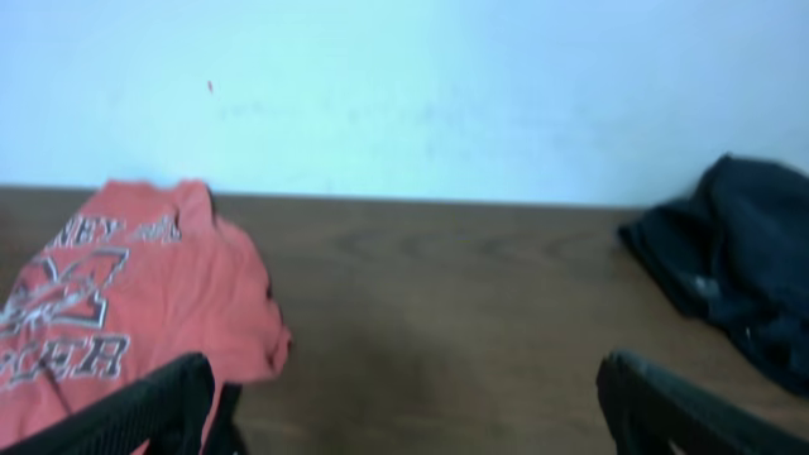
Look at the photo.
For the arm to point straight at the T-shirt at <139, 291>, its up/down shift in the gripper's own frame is 17.8 centimeters down.
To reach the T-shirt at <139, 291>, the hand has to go left.
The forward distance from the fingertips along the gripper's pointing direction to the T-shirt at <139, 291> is 28.6 centimeters.
